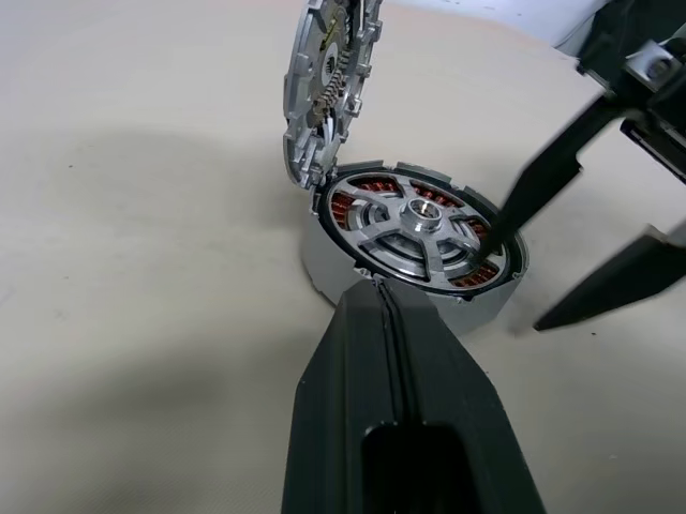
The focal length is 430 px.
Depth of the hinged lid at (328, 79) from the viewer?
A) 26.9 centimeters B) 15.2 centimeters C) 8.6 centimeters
B
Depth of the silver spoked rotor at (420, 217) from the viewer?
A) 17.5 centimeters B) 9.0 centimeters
A
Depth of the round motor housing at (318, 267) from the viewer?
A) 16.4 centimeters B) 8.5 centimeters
A
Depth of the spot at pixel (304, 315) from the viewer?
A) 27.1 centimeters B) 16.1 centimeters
B
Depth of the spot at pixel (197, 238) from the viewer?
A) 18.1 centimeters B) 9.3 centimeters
A
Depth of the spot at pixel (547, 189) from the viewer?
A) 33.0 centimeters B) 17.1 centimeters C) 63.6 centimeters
B
